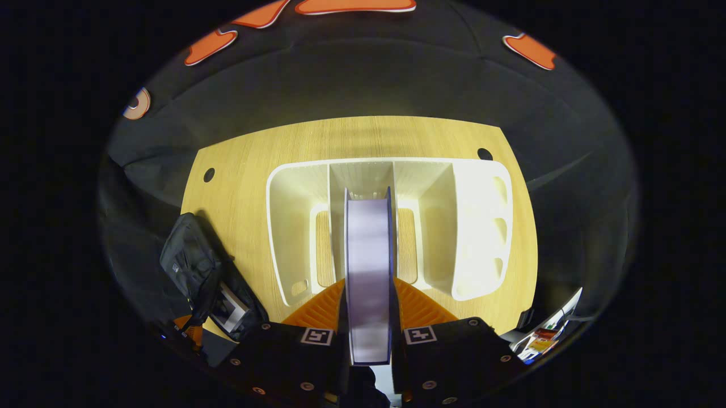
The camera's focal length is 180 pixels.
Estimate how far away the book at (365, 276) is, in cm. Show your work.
Physical span ≈ 3.6 cm
Edges: (345, 278), (394, 275)
Apparent span = √((394 − 345)² + (278 − 275)²) = 49 px
Distance from the camera = focal length × physical span / apparent span = 180 × 3.6 / 49 = 13.2 cm
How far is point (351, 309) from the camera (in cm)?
11.5
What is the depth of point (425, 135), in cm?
42.4
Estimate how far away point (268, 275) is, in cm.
34.7
